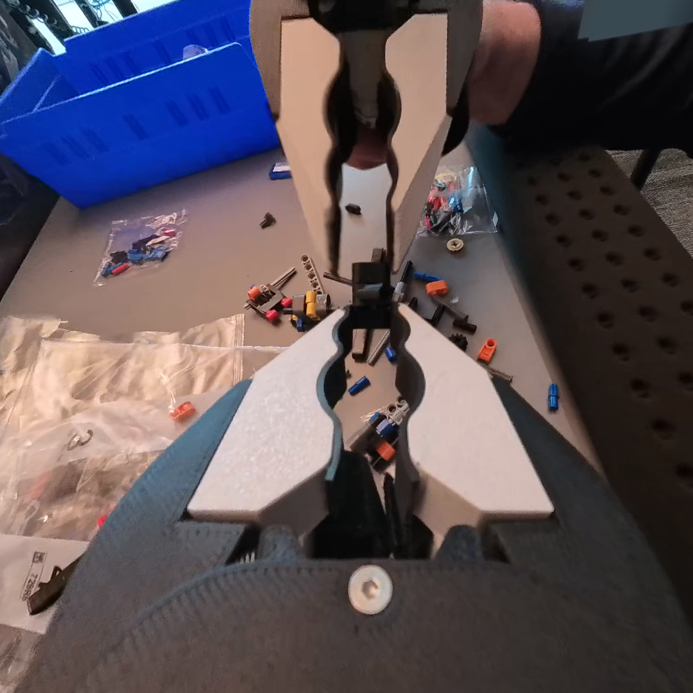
point 124,164 distance to camera - 0.415 m
3D dist point 152,11 to point 124,164 - 0.215 m
farther of point 102,276 and point 152,11 - Point 152,11
point 402,596 camera range - 0.048 m
